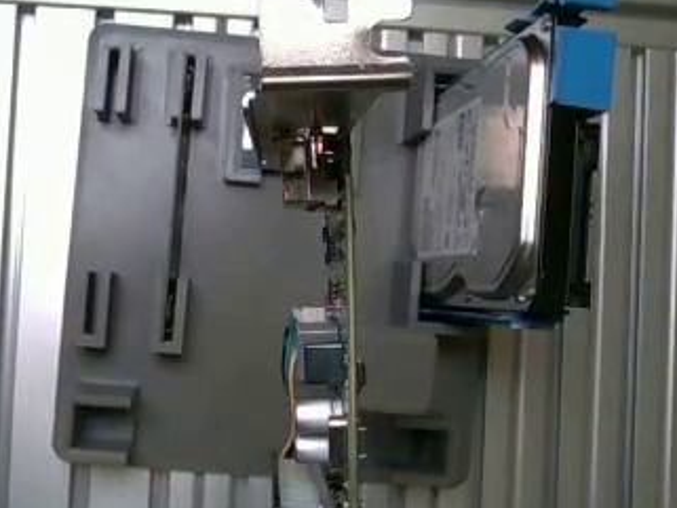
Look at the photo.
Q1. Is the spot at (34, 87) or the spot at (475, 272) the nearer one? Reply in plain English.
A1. That would be the spot at (475, 272).

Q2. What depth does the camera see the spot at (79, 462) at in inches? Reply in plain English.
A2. Around 15.7 in.

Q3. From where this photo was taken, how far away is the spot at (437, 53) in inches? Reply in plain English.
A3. 17.4 in from the camera.

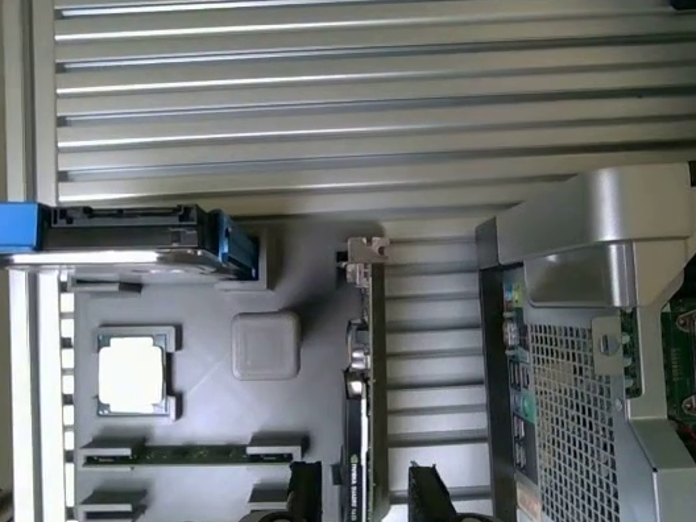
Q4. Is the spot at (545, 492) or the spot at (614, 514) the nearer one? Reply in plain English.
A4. That would be the spot at (614, 514).

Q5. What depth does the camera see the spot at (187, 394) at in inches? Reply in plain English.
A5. Around 13.8 in.

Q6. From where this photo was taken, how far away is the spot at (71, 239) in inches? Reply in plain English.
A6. 8.3 in from the camera.

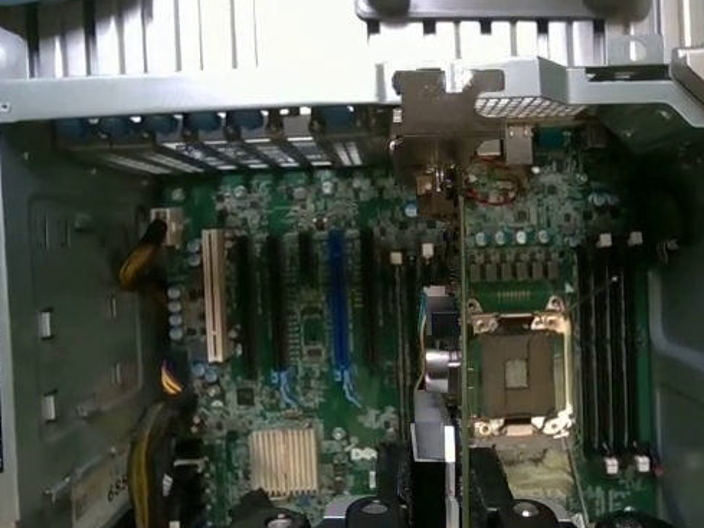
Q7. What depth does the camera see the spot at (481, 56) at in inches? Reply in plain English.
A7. Around 15.3 in.

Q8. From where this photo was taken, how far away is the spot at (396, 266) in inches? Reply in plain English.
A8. 14.8 in from the camera.

